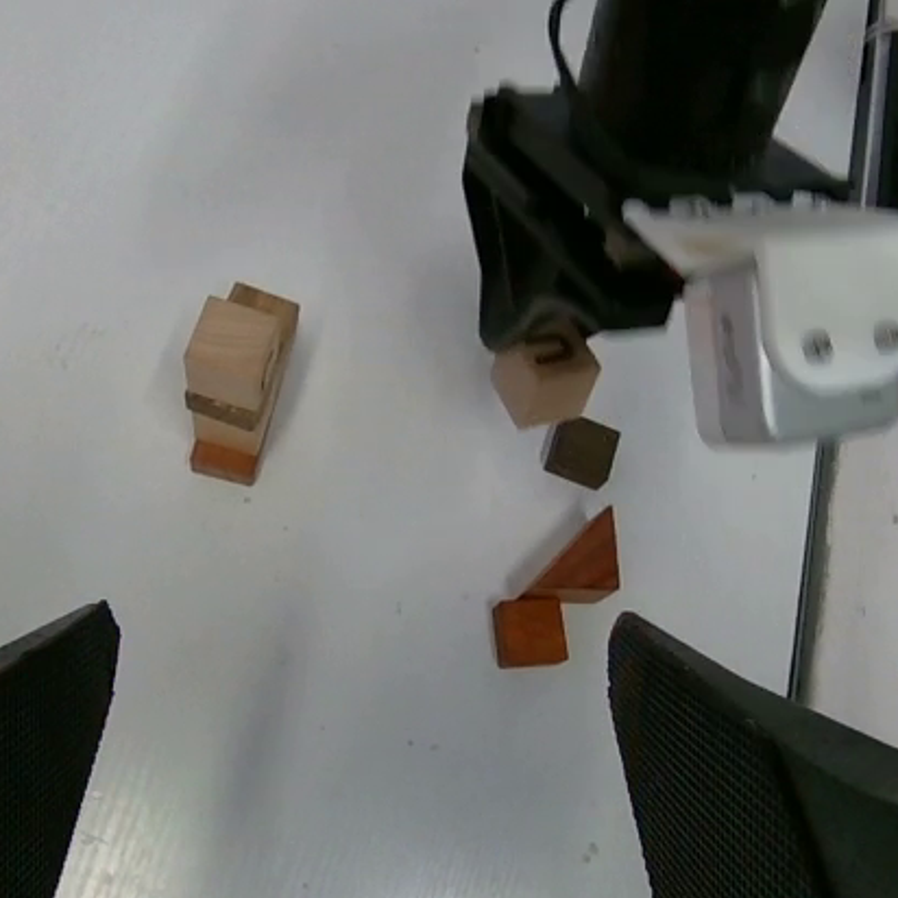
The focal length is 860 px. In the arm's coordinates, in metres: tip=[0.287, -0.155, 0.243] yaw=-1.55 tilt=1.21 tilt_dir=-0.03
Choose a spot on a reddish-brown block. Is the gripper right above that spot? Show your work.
Reddish-brown block: at (528, 624)
Going straight down, the gripper lands at: (301, 739)
Gap right in the picture ≈ 0.101 m
Gap up in the picture ≈ 0.053 m
Picture right, in the arm's axes = (cos(yaw), sin(yaw)) = (cos(-1.55), sin(-1.55)) = (0.021, -1.000)
Picture up, in the arm's axes = (-sin(yaw), cos(yaw)) = (1.000, 0.021)
Move = gap right × picture right + gap up × picture up = 0.101 × (0.021, -1.000) + 0.053 × (1.000, 0.021) = (0.055, -0.100) m
Goal = tip + move = (0.287, -0.155) + (0.055, -0.100) = (0.342, -0.255) m
Length of the move = √(0.055² + (-0.100)²) = 0.114 m
Lined up (within 0.02 m)? 0.114 ≥ 0.02, so no
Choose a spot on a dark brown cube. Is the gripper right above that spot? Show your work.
Dark brown cube: at (580, 445)
Going straight down, the gripper lands at: (301, 739)
Gap right in the picture ≈ 0.131 m
Gap up in the picture ≈ 0.145 m
Picture right, in the arm's axes = (cos(yaw), sin(yaw)) = (cos(-1.55), sin(-1.55)) = (0.021, -1.000)
Picture up, in the arm's axes = (-sin(yaw), cos(yaw)) = (1.000, 0.021)
Move = gap right × picture right + gap up × picture up = 0.131 × (0.021, -1.000) + 0.145 × (1.000, 0.021) = (0.148, -0.128) m
Goal = tip + move = (0.287, -0.155) + (0.148, -0.128) = (0.435, -0.283) m
Length of the move = √(0.148² + (-0.128)²) = 0.196 m
Lined up (within 0.02 m)? 0.196 ≥ 0.02, so no
